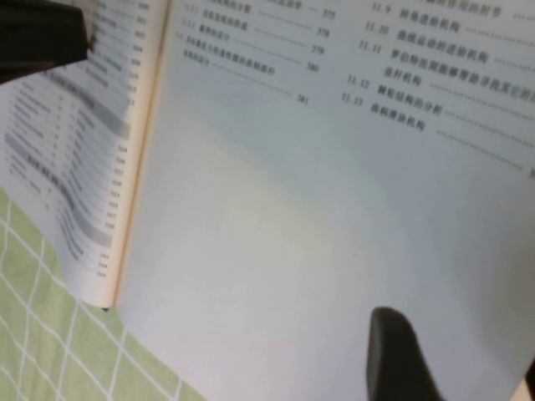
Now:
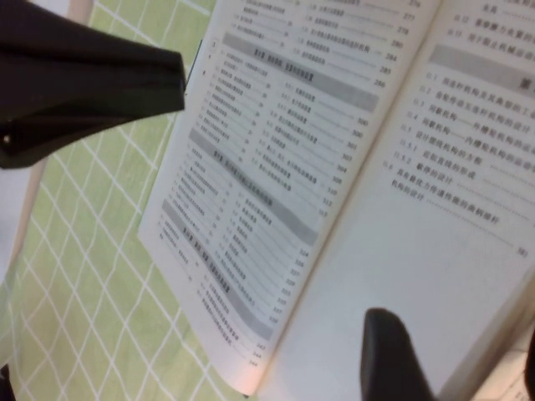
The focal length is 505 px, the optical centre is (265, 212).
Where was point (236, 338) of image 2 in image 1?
[82, 253]
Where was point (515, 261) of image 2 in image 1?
[294, 106]
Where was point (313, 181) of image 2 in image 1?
[119, 70]
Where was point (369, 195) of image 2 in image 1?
[169, 72]
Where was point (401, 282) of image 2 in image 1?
[209, 156]
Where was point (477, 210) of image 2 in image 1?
[254, 64]
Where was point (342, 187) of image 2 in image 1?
[143, 69]
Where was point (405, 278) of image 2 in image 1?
[212, 150]
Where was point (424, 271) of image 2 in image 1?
[225, 139]
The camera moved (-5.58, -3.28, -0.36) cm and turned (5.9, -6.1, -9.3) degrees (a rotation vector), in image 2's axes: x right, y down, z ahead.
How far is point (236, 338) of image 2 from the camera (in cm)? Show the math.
Match in image 1: (82, 253)
Lens distortion: small
Without the rotation = (82, 253) rotated by (-5.9, 6.1, 9.3) degrees = (131, 278)
Parallax in x = 131 − 236 = -105 px
Pixels from centre = 131 − 265 = -134 px
Depth = (focal length × move right − pixels from centre × move ahead) ÷ parallax = (505 × (-5.58) − (-134) × (-0.36)) ÷ (-105) = (-2817.9 − 48.24) ÷ (-105) = -2866.14 ÷ (-105) = 27.3 cm
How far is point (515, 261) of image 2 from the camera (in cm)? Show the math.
Match in image 1: (294, 106)
Lens distortion: small
Without the rotation = (294, 106) rotated by (-5.9, 6.1, 9.3) degrees = (360, 168)
Parallax in x = 360 − 515 = -155 px
Pixels from centre = 360 − 265 = 95 px
Depth = (focal length × move right − pixels from centre × move ahead) ÷ parallax = (505 × (-5.58) − 95 × (-0.36)) ÷ (-155) = (-2817.9 − (-34.2)) ÷ (-155) = -2783.7 ÷ (-155) = 18.0 cm
